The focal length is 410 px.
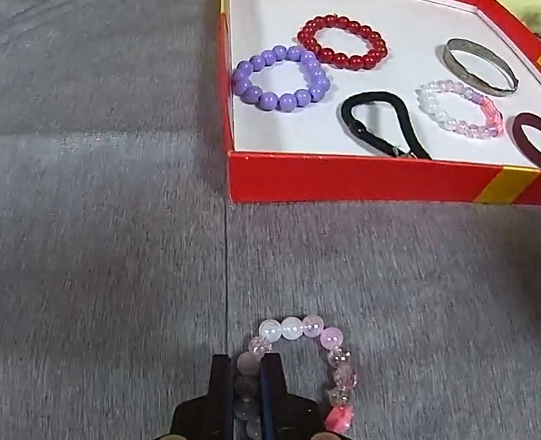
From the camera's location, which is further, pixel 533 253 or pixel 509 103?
pixel 509 103

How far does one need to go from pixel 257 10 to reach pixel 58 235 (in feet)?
0.74

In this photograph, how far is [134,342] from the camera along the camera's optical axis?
0.13 m

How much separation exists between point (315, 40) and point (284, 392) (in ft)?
0.72

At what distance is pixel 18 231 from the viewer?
0.501 ft

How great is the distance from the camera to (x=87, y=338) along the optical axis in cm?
12.8

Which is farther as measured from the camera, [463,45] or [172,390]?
[463,45]

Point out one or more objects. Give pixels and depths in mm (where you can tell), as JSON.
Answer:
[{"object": "pink bead bracelet", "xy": [309, 363]}, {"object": "grey cloth", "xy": [9, 305], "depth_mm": 132}]

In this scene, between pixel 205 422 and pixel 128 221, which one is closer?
pixel 205 422

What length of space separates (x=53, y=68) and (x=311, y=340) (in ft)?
0.76

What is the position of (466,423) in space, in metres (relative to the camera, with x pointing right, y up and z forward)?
(0.073, -0.071, 0.120)

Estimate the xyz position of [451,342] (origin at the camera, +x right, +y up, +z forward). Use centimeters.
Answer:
(7.0, -4.5, 13.9)

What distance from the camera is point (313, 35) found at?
0.835 ft

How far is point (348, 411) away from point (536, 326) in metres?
0.10

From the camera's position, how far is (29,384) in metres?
0.12

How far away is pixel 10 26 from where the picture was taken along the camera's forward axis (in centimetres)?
26.5

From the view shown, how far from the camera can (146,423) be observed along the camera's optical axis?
11.3 centimetres

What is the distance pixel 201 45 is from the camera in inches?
9.96
